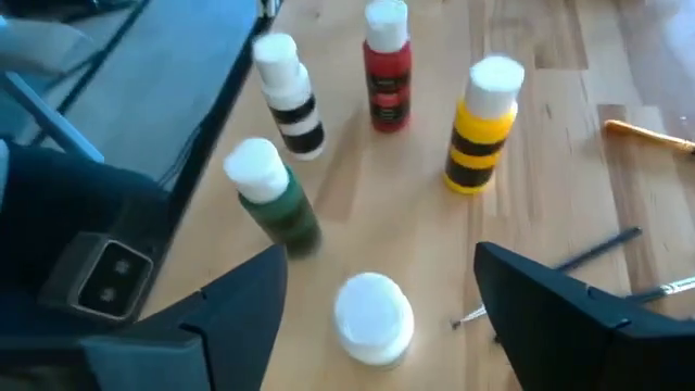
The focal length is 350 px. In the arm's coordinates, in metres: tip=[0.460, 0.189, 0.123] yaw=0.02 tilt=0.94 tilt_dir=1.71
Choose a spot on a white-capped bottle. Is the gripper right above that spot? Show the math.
White-capped bottle: pixel (373, 316)
Going straight down, the gripper lands at: (394, 285)
Offset right in the image ≈ -0.008 m
Offset up in the image ≈ -0.011 m
Image right, in the arm's axes = (cos(yaw), sin(yaw)) = (cos(0.02), sin(0.02)) = (1.000, 0.020)
Image up, in the arm's axes = (-sin(yaw), cos(yaw)) = (-0.020, 1.000)
Move = offset right × image right + offset up × image up = -0.008 × (1.000, 0.020) + (-0.011) × (-0.020, 1.000) = (-0.008, -0.011) m
New position = tip + move = (0.460, 0.189) + (-0.008, -0.011) = (0.452, 0.178) m
Length of the move = √((-0.008)² + (-0.011)²) = 0.014 m
Lined up (within 0.02 m)? 0.014 < 0.02, so yes
